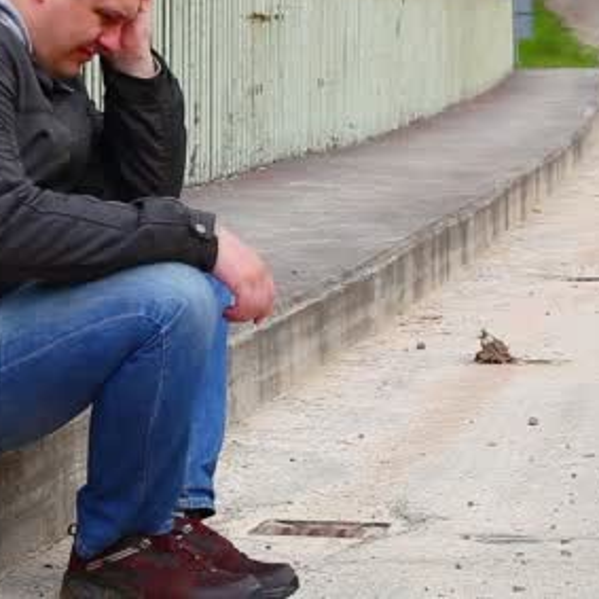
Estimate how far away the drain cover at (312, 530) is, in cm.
575.4
